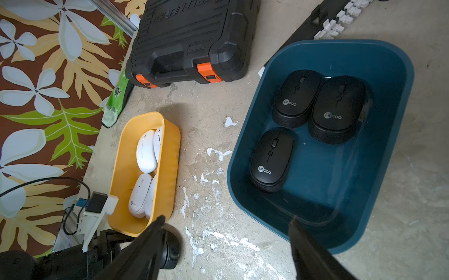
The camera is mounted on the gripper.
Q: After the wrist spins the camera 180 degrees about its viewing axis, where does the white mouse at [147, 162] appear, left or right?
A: Right.
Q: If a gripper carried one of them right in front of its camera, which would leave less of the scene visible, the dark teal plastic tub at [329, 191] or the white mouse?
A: The dark teal plastic tub.
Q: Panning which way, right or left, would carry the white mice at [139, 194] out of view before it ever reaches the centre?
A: Right.
